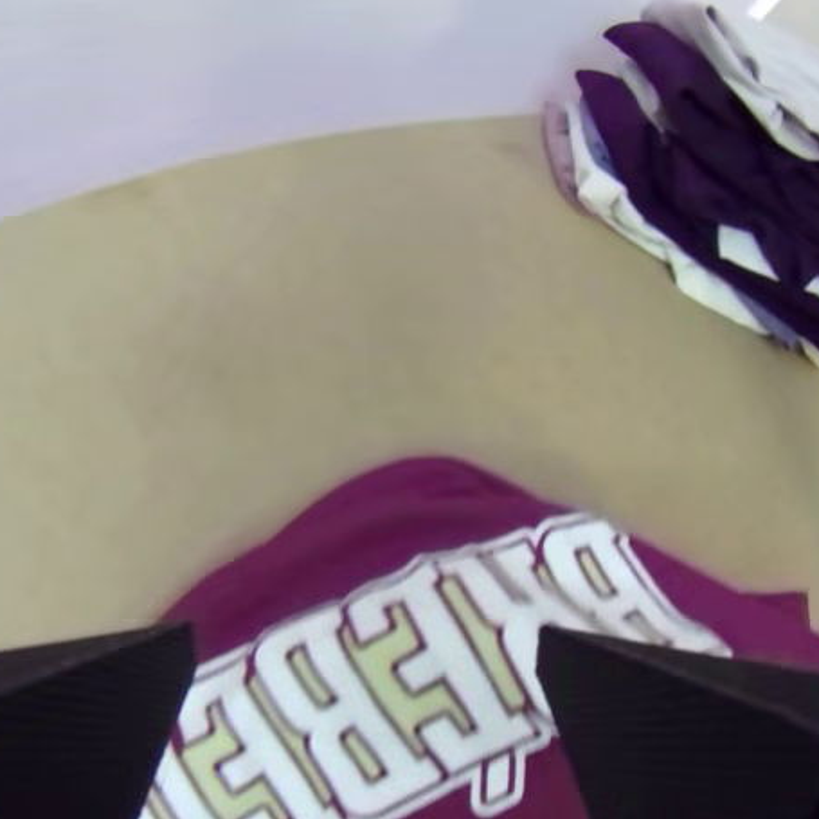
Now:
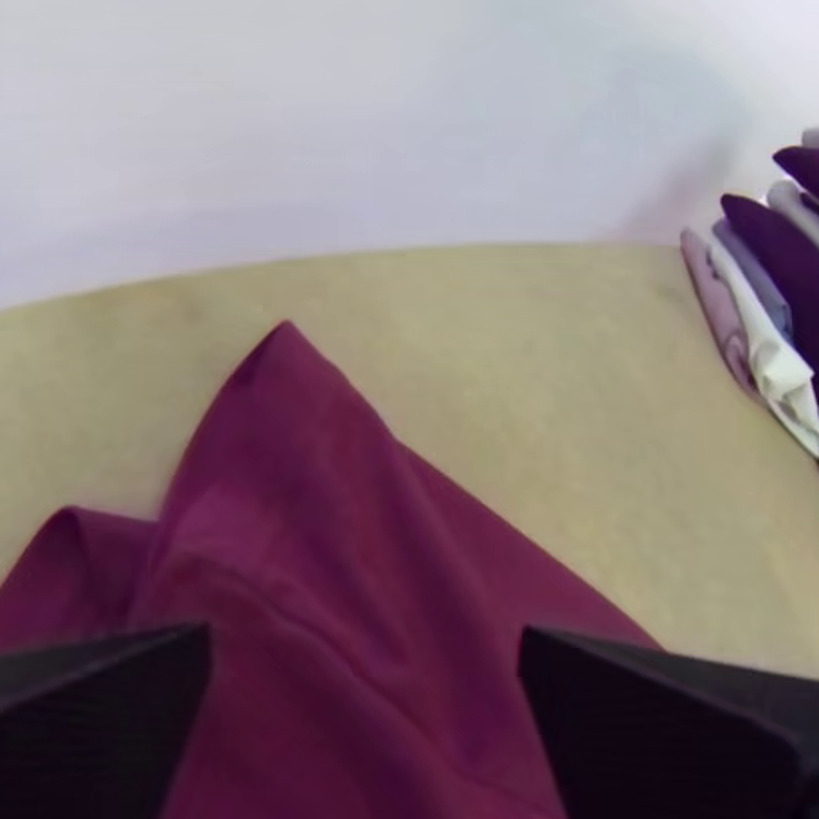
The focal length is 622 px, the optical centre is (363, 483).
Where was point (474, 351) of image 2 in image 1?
[319, 193]
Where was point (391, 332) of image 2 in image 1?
[264, 187]
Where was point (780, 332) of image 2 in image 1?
[596, 161]
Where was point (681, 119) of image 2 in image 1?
[549, 17]
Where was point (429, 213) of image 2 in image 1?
[332, 118]
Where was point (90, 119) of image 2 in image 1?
[91, 99]
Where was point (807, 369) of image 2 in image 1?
[618, 185]
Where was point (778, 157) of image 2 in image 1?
[608, 33]
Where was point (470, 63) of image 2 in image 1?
[333, 17]
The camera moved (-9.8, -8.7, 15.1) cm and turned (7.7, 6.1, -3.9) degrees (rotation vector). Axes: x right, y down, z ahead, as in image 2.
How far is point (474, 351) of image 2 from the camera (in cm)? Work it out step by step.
Same point in image 1: (319, 193)
Lens distortion: too large to triangulate
Depth ≈ 22.8 cm
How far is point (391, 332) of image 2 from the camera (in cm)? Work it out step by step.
Same point in image 1: (264, 187)
Lens distortion: too large to triangulate
Depth ≈ 21.3 cm
